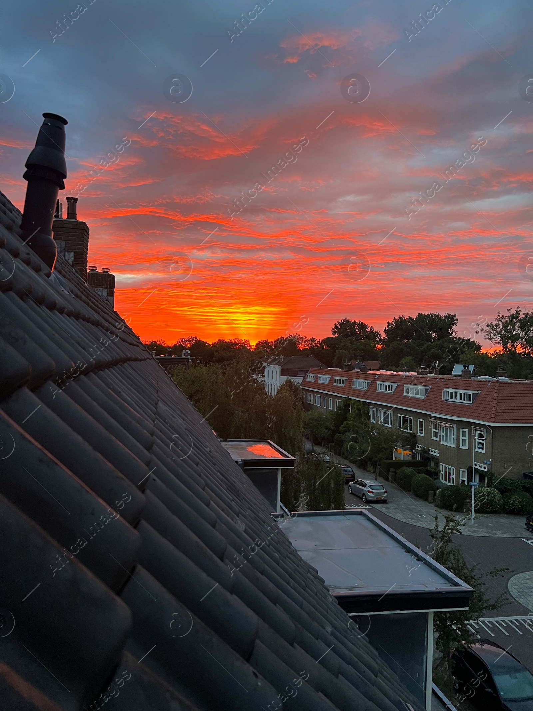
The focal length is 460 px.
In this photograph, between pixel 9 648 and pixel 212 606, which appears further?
pixel 212 606

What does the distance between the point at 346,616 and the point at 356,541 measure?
5288 mm

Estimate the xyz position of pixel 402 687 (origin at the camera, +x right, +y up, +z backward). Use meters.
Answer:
(0.79, -1.93, -2.66)

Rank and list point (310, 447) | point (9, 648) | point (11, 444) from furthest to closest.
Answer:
point (310, 447)
point (11, 444)
point (9, 648)

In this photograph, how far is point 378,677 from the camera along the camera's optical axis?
2066 millimetres

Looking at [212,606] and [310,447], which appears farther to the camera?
[310,447]

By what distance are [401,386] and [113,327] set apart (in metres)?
37.2

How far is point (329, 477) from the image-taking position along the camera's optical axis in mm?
17875

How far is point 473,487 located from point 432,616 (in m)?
24.9

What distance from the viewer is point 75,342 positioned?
2389 millimetres

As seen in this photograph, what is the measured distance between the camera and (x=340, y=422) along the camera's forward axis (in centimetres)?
4306

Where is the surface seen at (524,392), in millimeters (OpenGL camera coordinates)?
(16962, -2431, -30062)

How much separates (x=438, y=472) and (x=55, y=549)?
116 ft

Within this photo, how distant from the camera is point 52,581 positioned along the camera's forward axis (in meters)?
0.75

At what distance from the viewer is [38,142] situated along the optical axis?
10.2 ft

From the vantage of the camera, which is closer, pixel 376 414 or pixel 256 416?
pixel 256 416

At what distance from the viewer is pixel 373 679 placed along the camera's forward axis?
6.39ft

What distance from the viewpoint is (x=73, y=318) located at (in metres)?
3.21

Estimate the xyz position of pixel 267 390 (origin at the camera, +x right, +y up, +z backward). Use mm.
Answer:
(58, -1717, -22656)

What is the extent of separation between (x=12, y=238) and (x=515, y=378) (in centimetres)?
6728

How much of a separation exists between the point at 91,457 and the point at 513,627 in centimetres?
1823

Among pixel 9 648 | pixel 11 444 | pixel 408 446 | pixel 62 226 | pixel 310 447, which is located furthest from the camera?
pixel 310 447

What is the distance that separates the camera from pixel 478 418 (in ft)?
96.1
